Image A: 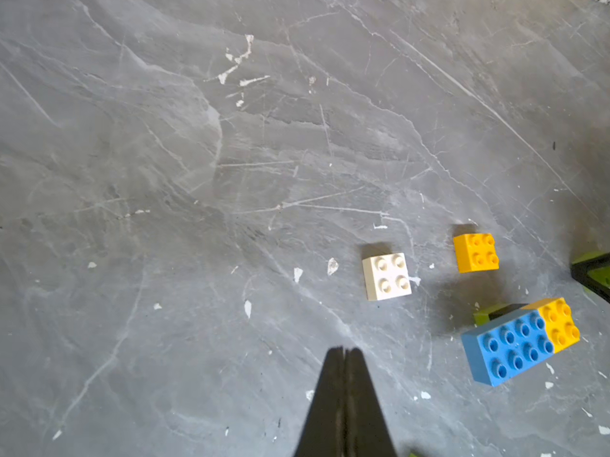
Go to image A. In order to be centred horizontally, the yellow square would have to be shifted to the left.
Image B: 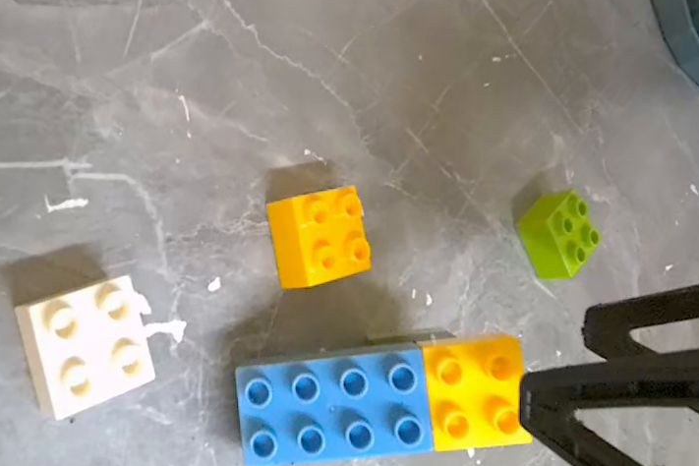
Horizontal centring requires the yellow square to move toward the left.
